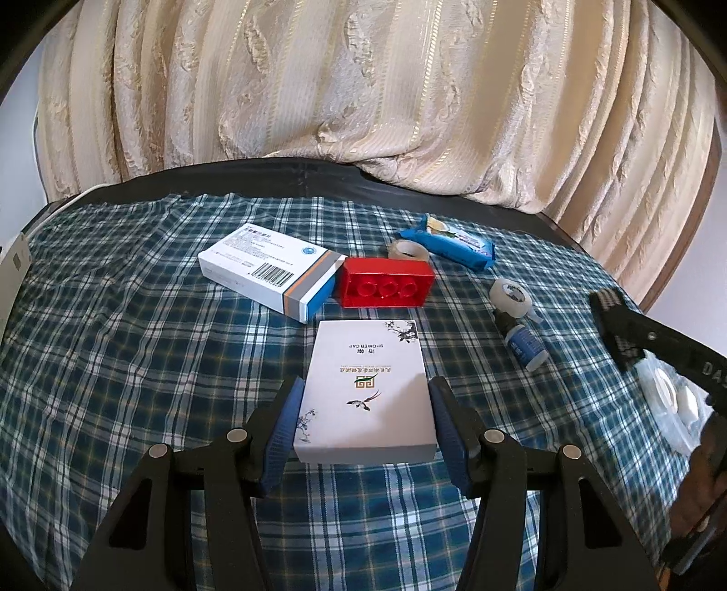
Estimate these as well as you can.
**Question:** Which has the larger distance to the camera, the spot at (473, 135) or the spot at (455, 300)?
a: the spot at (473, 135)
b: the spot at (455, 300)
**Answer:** a

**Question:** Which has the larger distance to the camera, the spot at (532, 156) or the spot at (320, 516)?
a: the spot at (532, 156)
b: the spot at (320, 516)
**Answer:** a

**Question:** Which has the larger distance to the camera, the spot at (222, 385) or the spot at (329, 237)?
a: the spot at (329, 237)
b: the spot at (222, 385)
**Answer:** a

